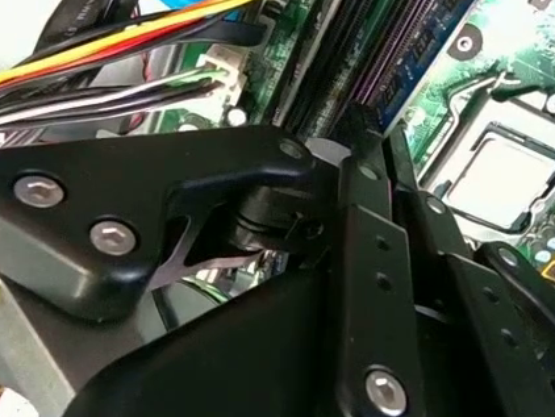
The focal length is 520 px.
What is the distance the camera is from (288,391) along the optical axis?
0.071 metres

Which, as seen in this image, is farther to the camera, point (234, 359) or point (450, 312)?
point (450, 312)

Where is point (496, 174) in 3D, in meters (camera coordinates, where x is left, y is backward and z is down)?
(-0.078, -0.178, -0.012)

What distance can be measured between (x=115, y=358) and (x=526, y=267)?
3.65 inches

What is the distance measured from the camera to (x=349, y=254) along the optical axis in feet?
0.296

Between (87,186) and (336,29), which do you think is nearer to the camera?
(87,186)

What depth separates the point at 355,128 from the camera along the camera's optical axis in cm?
15.2

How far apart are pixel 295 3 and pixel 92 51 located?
66mm

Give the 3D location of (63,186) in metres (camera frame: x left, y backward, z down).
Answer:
(0.032, -0.081, -0.003)

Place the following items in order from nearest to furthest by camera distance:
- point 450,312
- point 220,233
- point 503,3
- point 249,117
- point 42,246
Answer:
1. point 42,246
2. point 450,312
3. point 220,233
4. point 503,3
5. point 249,117

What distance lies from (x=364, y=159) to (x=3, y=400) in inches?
4.68

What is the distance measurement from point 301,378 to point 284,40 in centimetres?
12.0

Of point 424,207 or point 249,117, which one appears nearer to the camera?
point 424,207

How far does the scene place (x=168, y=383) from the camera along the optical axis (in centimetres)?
6.5

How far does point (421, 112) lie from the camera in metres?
0.174

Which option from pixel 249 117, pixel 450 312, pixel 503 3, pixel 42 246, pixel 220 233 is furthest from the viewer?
pixel 249 117

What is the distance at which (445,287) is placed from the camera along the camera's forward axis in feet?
0.330

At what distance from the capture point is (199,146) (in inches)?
4.09

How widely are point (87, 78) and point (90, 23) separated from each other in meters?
0.019

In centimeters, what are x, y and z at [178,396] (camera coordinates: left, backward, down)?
(1.2, -6.4, 2.2)

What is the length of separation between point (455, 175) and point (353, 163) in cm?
6.8

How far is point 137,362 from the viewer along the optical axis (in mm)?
67

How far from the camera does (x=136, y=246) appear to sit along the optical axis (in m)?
0.077
